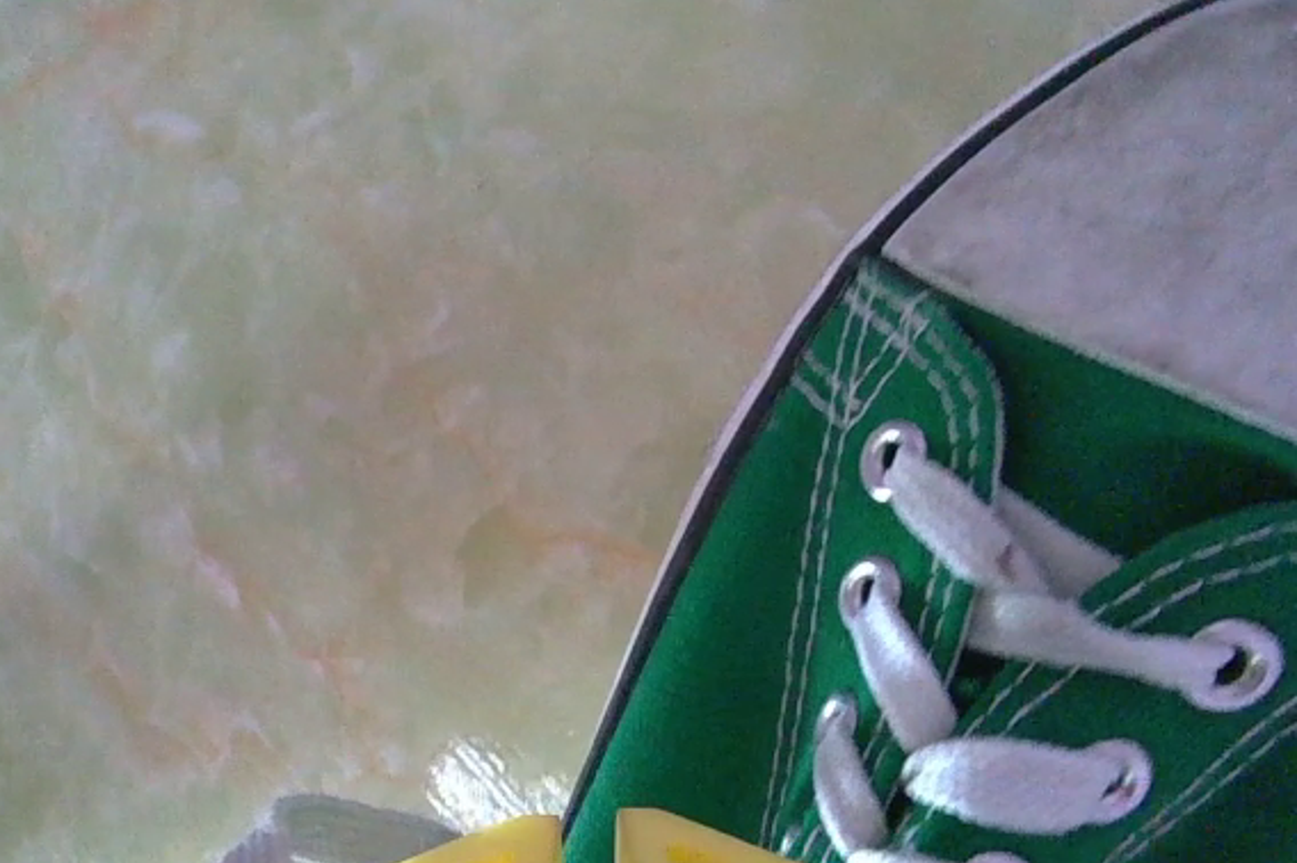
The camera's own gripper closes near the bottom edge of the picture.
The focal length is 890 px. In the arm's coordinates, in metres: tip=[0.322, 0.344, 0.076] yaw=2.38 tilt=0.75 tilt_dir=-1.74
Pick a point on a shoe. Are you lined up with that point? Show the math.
Shoe: at (750, 708)
Spot straight below the gripper: (702, 805)
Offset right in the image ≈ 0.007 m
Offset up in the image ≈ 0.014 m
Image right, in the arm's axes = (cos(yaw), sin(yaw)) = (cos(2.38), sin(2.38)) = (-0.724, 0.690)
Image up, in the arm's axes = (-sin(yaw), cos(yaw)) = (-0.690, -0.724)
Move = offset right × image right + offset up × image up = 0.007 × (-0.724, 0.690) + 0.014 × (-0.690, -0.724) = (-0.015, -0.005) m
Goal = tip + move = (0.322, 0.344) + (-0.015, -0.005) = (0.307, 0.339) m
Distance to move = √((-0.015)² + (-0.005)²) = 0.016 m
Lined up (within 0.02 m)? 0.016 < 0.02, so yes
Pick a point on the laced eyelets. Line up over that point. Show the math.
Laced eyelets: at (1234, 665)
Spot straight below the gripper: (702, 805)
Offset right in the image ≈ 0.061 m
Offset up in the image ≈ 0.018 m
Image right, in the arm's axes = (cos(yaw), sin(yaw)) = (cos(2.38), sin(2.38)) = (-0.724, 0.690)
Image up, in the arm's axes = (-sin(yaw), cos(yaw)) = (-0.690, -0.724)
Move = offset right × image right + offset up × image up = 0.061 × (-0.724, 0.690) + 0.018 × (-0.690, -0.724) = (-0.057, 0.029) m
Goal = tip + move = (0.322, 0.344) + (-0.057, 0.029) = (0.265, 0.373) m
Distance to move = √((-0.057)² + 0.029²) = 0.064 m
Lined up before moving (within 0.02 m)? 0.064 ≥ 0.02, so no
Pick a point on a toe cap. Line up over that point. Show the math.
Toe cap: at (1138, 206)
Spot straight below the gripper: (702, 805)
Offset right in the image ≈ 0.058 m
Offset up in the image ≈ 0.067 m
Image right, in the arm's axes = (cos(yaw), sin(yaw)) = (cos(2.38), sin(2.38)) = (-0.724, 0.690)
Image up, in the arm's axes = (-sin(yaw), cos(yaw)) = (-0.690, -0.724)
Move = offset right × image right + offset up × image up = 0.058 × (-0.724, 0.690) + 0.067 × (-0.690, -0.724) = (-0.088, -0.008) m
Goal = tip + move = (0.322, 0.344) + (-0.088, -0.008) = (0.234, 0.336) m
Distance to move = √((-0.088)² + (-0.008)²) = 0.088 m
Lined up before moving (within 0.02 m)? 0.088 ≥ 0.02, so no
